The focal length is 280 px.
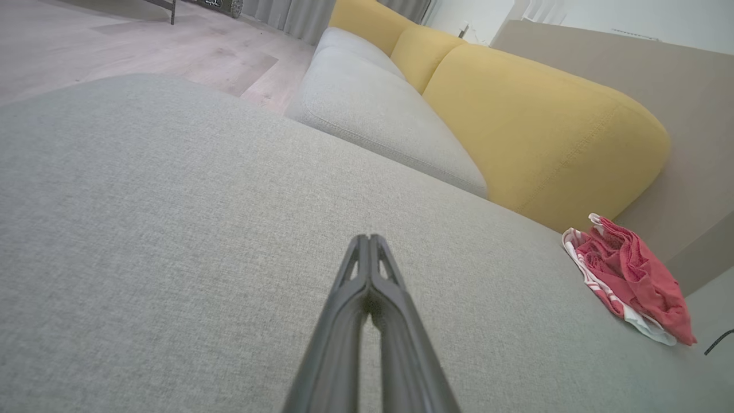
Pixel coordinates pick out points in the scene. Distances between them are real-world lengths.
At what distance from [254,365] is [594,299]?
444 millimetres

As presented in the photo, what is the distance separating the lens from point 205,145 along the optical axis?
27.6cm

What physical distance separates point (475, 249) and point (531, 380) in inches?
5.74

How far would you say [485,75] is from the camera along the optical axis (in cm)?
105.2

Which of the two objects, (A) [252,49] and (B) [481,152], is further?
(A) [252,49]

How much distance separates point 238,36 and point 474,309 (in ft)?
8.87

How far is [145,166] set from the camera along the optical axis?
224mm

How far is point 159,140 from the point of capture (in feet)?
0.84

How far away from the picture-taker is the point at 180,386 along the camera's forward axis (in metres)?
0.14

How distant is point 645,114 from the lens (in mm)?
616

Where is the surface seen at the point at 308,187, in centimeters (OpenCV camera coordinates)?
(-6.0, -3.2, 29.0)

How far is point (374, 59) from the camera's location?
170.5cm

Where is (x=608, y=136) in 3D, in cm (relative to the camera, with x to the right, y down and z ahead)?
(54.3, -18.6, 61.1)

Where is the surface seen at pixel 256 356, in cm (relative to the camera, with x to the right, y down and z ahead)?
(-6.4, 7.9, 16.0)

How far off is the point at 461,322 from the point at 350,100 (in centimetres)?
60.6

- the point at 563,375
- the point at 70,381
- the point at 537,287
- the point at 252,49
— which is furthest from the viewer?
the point at 252,49

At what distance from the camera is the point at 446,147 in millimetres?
763

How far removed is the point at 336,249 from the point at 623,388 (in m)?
0.33

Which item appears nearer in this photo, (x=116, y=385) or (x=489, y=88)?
(x=116, y=385)

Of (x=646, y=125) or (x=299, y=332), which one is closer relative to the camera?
(x=299, y=332)

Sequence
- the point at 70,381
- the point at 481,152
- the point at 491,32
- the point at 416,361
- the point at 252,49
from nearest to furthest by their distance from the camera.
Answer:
the point at 416,361 → the point at 70,381 → the point at 481,152 → the point at 491,32 → the point at 252,49

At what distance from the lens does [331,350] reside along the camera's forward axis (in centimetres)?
6.0

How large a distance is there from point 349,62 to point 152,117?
1005 mm
